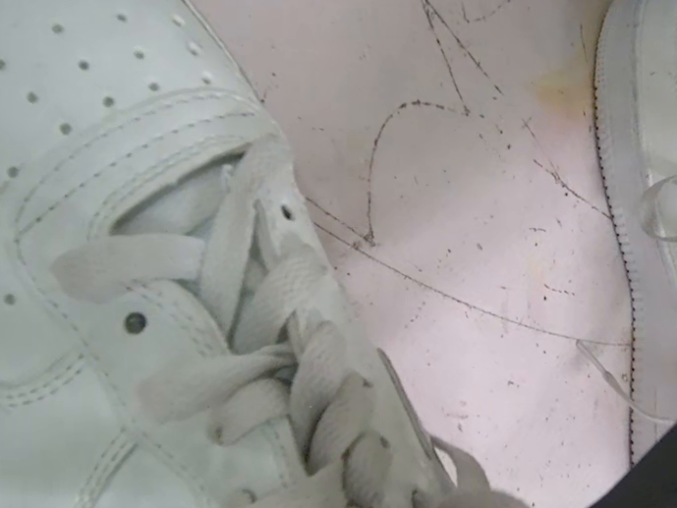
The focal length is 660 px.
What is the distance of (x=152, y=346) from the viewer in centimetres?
14.4

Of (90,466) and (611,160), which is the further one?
(611,160)

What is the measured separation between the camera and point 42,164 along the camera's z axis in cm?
15.0

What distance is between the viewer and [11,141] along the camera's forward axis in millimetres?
151

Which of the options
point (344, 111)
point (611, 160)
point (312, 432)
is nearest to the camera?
point (312, 432)

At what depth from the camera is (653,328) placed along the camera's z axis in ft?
1.006

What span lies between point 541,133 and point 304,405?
0.207 metres

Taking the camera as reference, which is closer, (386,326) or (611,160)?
(386,326)

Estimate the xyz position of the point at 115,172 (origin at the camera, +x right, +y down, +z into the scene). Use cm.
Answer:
(-4.2, -1.6, 15.1)

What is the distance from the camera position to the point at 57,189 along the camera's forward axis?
0.491ft

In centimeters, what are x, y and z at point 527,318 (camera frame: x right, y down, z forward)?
(8.4, 2.7, 28.6)

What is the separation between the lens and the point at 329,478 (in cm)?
13.4

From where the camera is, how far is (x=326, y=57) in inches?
9.71

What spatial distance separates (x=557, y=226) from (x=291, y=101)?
0.138 meters

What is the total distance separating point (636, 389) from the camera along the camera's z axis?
1.037 feet

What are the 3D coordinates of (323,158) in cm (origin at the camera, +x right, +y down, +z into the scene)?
(-0.3, -3.2, 24.3)

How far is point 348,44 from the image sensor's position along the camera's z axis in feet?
0.823

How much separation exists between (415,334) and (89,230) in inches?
5.35

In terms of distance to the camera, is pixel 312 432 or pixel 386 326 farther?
pixel 386 326

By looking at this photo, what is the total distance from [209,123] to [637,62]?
228 mm

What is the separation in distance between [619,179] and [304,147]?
164mm

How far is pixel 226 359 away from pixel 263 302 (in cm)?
1.2

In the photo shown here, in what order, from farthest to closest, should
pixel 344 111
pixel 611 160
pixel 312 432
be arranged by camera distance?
pixel 611 160 → pixel 344 111 → pixel 312 432
